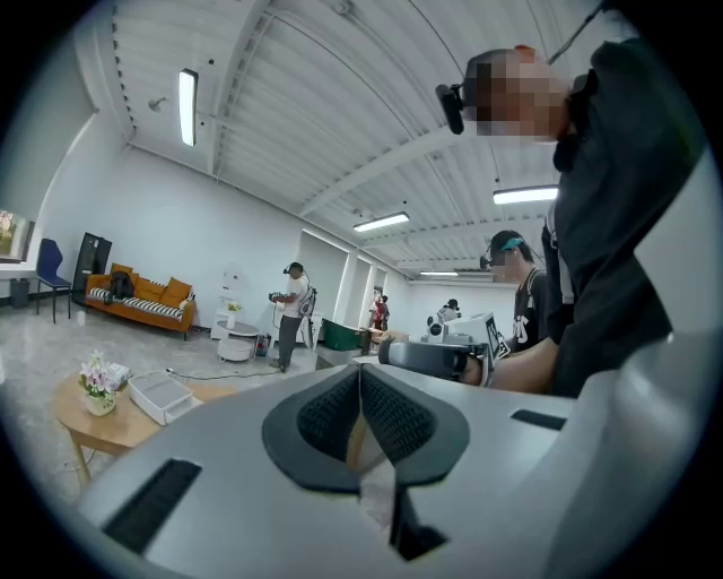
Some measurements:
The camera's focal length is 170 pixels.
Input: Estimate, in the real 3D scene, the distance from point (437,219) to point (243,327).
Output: Around 3.70 m, point to point.
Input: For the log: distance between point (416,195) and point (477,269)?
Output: Estimated: 3.51 m.
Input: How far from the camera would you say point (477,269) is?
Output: It's 4.52 m away.
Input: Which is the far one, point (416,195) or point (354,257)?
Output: That's point (354,257).
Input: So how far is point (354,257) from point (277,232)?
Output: Looks like 2.31 m.
